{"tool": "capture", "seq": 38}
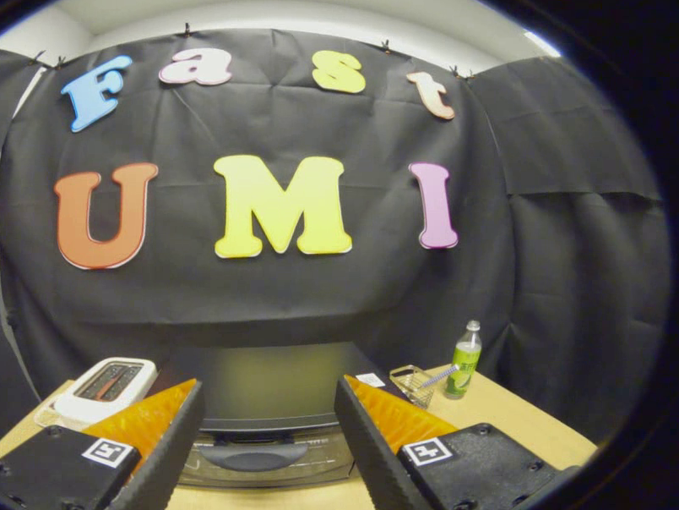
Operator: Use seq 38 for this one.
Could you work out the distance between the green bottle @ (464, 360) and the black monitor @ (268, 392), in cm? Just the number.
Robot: 42.3
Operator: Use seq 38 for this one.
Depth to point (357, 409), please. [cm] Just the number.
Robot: 10.2
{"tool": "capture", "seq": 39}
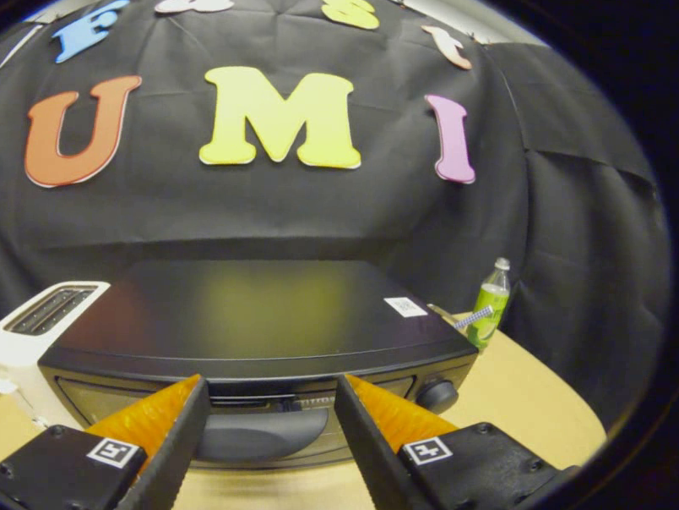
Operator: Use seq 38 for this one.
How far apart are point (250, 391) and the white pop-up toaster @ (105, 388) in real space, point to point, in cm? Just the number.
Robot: 23.2
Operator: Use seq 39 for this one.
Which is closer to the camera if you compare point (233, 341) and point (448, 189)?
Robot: point (233, 341)
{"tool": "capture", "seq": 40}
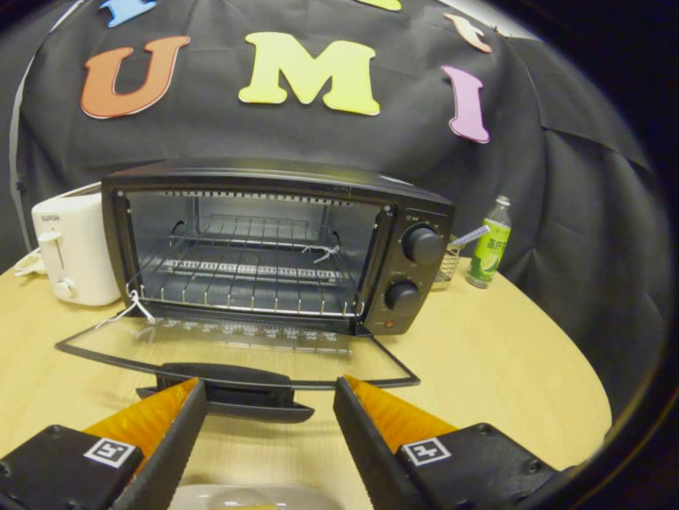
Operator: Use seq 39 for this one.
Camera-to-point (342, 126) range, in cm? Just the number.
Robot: 57.0
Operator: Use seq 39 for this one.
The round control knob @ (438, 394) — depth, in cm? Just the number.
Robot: 17.1
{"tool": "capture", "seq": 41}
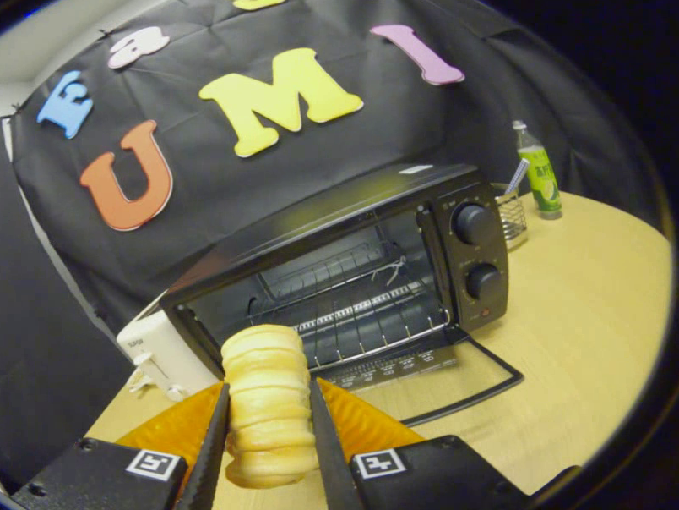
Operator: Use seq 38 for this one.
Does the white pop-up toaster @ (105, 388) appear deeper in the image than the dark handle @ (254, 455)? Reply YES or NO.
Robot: YES
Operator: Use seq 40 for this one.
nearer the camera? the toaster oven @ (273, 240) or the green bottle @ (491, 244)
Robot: toaster oven
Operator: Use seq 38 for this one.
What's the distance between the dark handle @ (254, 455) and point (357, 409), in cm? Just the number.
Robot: 18.0
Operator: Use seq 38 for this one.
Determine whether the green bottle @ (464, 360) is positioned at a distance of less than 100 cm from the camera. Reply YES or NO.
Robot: YES
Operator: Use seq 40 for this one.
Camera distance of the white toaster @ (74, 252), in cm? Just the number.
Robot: 19.8
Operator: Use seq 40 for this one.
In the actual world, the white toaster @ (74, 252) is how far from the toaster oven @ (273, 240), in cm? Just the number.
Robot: 28.3
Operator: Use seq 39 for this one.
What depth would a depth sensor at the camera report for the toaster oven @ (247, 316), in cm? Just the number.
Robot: 18.9
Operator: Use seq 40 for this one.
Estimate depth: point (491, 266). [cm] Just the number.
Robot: 49.9
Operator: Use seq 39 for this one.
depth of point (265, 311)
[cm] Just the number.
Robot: 19.9
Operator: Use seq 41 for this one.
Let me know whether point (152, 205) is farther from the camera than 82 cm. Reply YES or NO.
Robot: NO
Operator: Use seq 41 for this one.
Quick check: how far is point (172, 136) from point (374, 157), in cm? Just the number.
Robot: 50.8
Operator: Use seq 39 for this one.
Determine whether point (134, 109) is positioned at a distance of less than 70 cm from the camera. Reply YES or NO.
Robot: YES
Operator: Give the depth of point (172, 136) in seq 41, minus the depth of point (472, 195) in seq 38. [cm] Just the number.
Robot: -34.4
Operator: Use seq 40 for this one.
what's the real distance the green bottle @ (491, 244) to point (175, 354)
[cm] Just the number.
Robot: 55.3
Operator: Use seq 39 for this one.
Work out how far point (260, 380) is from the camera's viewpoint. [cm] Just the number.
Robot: 12.5
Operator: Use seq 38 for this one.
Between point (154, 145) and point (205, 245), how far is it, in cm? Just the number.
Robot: 36.4
